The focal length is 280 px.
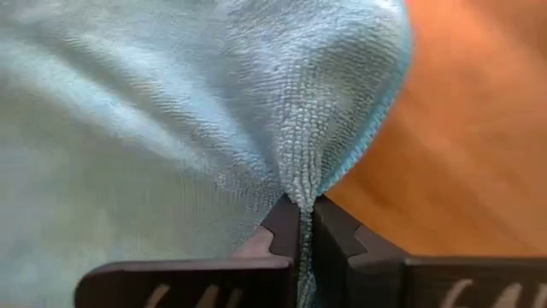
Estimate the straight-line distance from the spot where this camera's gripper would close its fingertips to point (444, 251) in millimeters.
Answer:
65

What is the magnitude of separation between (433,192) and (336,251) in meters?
0.074

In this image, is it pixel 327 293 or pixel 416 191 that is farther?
pixel 416 191

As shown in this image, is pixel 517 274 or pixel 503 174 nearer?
pixel 517 274

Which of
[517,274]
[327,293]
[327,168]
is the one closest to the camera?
[517,274]

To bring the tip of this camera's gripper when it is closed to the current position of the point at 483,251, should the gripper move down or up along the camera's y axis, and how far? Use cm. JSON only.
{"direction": "down", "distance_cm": 2.1}

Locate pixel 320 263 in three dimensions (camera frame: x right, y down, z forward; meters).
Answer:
(0.013, 0.031, 0.080)

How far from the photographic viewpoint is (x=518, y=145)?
11.1cm

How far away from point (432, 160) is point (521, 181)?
3.4cm

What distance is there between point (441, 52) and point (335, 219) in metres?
0.090

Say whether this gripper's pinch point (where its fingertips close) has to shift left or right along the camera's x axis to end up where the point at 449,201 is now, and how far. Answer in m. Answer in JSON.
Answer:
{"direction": "right", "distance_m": 0.062}

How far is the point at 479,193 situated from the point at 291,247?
95mm

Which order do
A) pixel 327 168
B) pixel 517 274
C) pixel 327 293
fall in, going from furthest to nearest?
1. pixel 327 168
2. pixel 327 293
3. pixel 517 274

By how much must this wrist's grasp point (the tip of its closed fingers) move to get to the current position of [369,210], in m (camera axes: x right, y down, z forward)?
(0.031, 0.006, 0.014)

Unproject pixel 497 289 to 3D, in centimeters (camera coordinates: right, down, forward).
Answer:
(2.9, 1.7, 3.6)

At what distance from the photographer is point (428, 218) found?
0.386ft

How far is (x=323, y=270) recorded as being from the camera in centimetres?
7.7

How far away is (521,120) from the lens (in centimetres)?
11.1

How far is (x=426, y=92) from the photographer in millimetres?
118

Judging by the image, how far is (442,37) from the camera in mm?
117

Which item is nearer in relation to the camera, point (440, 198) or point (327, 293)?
point (327, 293)

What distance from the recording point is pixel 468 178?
0.115m

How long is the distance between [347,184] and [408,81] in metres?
0.052

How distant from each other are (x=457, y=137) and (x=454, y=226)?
0.122 feet

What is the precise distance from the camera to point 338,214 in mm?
82

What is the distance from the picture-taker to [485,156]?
0.113 meters

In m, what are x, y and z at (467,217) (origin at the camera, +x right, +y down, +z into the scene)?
(0.079, 0.026, 0.115)
